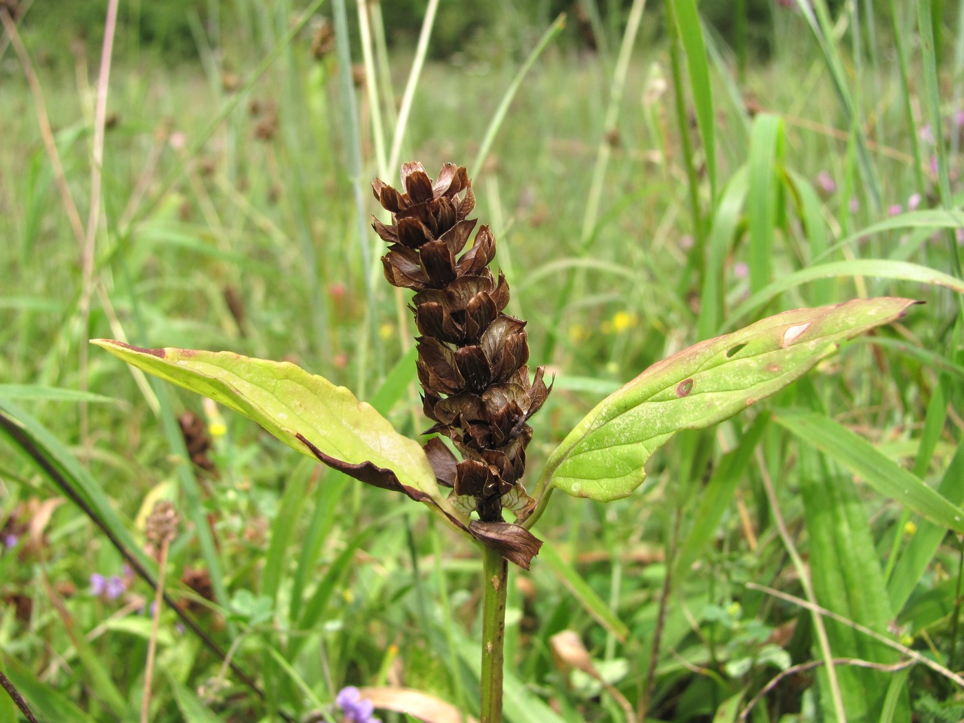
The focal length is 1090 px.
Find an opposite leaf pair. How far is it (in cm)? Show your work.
Pixel: (498, 383)
Edge pixels: (93, 342), (892, 319)
Apparent size = √((892 − 93)² + (342 − 319)²) = 799 px
Actual size ≈ 8.3 cm
Depth = focal length × actual size ÷ apparent size = 1090 × 8.3 ÷ 799 = 11.3 cm
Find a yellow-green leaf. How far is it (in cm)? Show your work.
Pixel: (701, 392)
Edge pixels: (540, 482), (910, 300)
Apparent size = √((910 − 540)² + (482 − 300)²) = 412 px
Actual size ≈ 4.2 cm
Depth = focal length × actual size ÷ apparent size = 1090 × 4.2 ÷ 412 = 11.1 cm
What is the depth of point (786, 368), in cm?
10.5
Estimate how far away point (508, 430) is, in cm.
11.6
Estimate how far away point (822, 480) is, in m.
0.17
